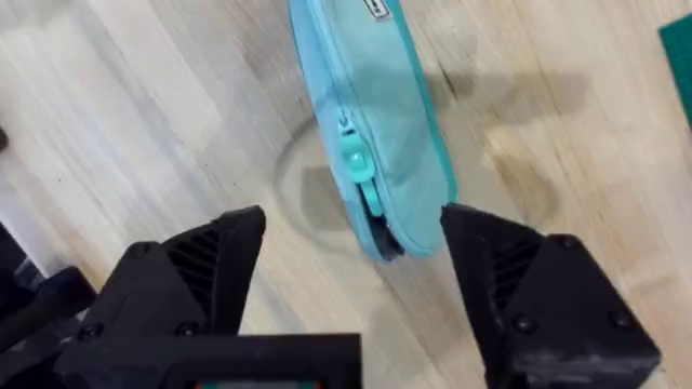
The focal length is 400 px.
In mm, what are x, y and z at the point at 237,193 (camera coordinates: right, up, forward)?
(-105, -5, 365)

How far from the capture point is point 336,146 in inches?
9.69

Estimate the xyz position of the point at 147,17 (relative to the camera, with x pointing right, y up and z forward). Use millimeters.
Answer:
(-172, 144, 333)

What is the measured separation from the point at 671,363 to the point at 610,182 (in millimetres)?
185

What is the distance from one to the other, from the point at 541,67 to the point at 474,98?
55 mm

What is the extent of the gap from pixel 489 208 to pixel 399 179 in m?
0.12

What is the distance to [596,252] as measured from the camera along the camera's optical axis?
13.40 inches

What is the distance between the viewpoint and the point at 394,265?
36.5cm

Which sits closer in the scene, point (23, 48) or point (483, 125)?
point (483, 125)

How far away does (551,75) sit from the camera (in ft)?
1.01

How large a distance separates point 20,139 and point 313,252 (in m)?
0.30

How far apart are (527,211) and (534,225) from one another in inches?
0.58

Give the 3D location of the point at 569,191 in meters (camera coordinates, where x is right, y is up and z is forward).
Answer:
(0.182, -0.003, 0.329)

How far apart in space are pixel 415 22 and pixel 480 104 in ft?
0.27

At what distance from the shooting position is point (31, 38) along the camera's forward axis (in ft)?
1.15

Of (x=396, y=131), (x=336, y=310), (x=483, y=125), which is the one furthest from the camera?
(x=336, y=310)

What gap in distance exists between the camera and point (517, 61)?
30.9 centimetres

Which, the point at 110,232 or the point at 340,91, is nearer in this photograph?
the point at 340,91

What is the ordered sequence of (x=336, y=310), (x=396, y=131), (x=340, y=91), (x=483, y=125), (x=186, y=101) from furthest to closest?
(x=336, y=310) → (x=186, y=101) → (x=483, y=125) → (x=396, y=131) → (x=340, y=91)

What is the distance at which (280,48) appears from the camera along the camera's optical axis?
32.7 cm

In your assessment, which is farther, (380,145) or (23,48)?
(23,48)

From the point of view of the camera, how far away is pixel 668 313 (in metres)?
0.35

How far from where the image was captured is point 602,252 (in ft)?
1.11
